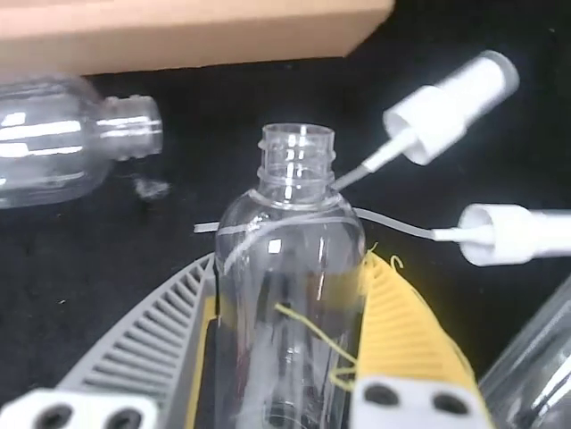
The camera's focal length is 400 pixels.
pixel (247,30) depth estimate (cm) = 11.3
camera-nearest of pixel (379,178) and pixel (297,353) = pixel (297,353)
pixel (379,178) / pixel (557,96) distance (cm) = 7.9
measured distance pixel (297,353) to pixel (508,292) (cm) = 11.1
estimated depth of pixel (79,330) (cm) = 16.8
viewer distance to pixel (508,292) (cm) = 17.1
Euclidean pixel (247,30)–pixel (79,330) (cm) = 13.5
